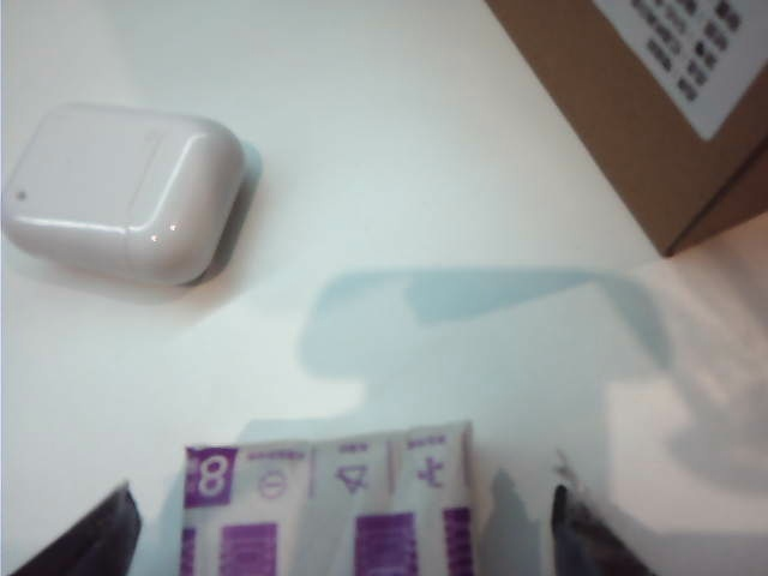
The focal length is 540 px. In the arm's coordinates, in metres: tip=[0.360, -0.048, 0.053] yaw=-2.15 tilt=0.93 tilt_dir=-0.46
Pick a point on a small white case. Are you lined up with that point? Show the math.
Small white case: at (120, 192)
Spot straight below the gripper: (340, 507)
Offset right in the picture: about -0.054 m
Offset up in the picture: about 0.065 m
Picture right, in the arm's axes = (cos(yaw), sin(yaw)) = (cos(-2.15), sin(-2.15)) = (-0.547, -0.837)
Picture up, in the arm's axes = (-sin(yaw), cos(yaw)) = (0.837, -0.547)
Move = offset right * picture right + offset up * picture up = -0.054 * (-0.547, -0.837) + 0.065 * (0.837, -0.547) = (0.084, 0.010) m
Target = tip + move = (0.360, -0.048) + (0.084, 0.010) = (0.444, -0.038) m
Length of the move = sqrt(0.084^2 + 0.010^2) = 0.085 m
Lined up (within 0.02 m)? 0.085 >= 0.02, so no
